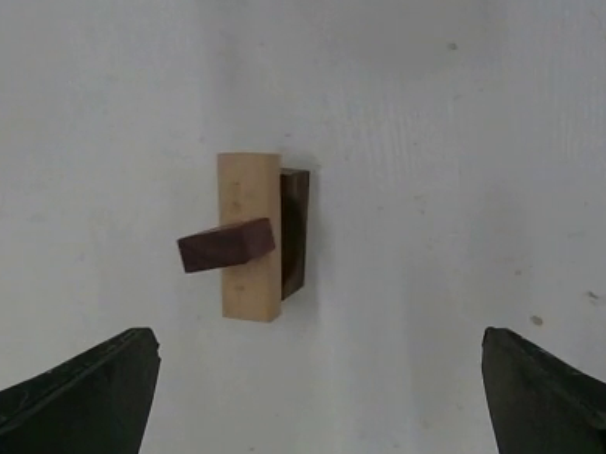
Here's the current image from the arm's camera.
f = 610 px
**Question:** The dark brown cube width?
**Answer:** around 15 millimetres

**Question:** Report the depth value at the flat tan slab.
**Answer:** around 265 millimetres

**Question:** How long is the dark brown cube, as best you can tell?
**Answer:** around 38 millimetres

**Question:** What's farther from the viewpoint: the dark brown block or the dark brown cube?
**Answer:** the dark brown block

